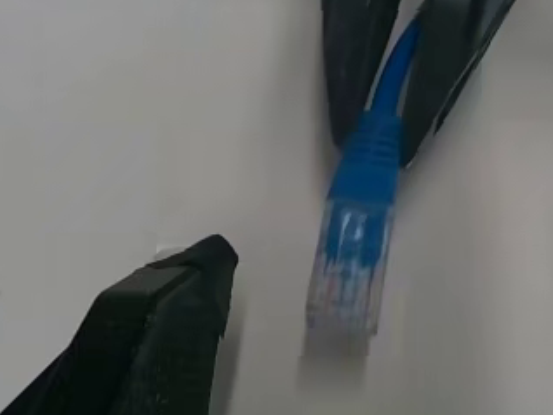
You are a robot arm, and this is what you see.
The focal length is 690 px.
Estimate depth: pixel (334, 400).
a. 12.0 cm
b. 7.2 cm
a.
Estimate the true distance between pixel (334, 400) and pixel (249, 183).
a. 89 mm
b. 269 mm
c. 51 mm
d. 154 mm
c.
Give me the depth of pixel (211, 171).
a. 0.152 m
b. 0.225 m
a.
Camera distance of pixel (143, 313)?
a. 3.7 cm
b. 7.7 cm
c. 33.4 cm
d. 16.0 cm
b.
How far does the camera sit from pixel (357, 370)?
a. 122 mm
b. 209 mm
a.
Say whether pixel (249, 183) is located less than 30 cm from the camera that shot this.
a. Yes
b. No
a.
